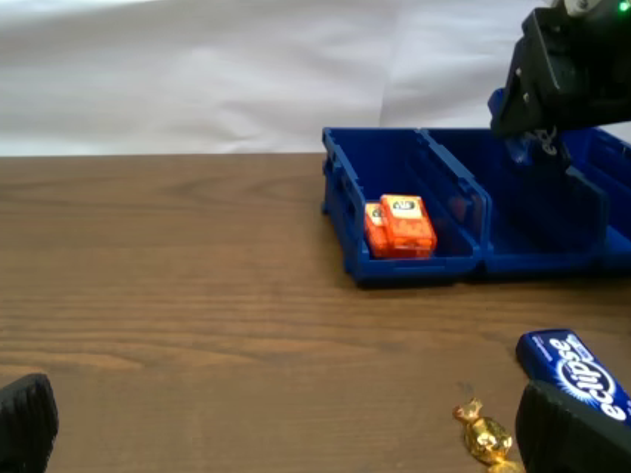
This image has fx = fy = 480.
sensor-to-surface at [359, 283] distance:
402 mm.
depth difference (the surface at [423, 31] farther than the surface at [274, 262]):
134 mm.
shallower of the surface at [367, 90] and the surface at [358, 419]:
The surface at [358, 419].
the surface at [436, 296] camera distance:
396 mm.
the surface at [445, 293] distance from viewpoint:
401 mm.
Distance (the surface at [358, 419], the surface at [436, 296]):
141 mm.
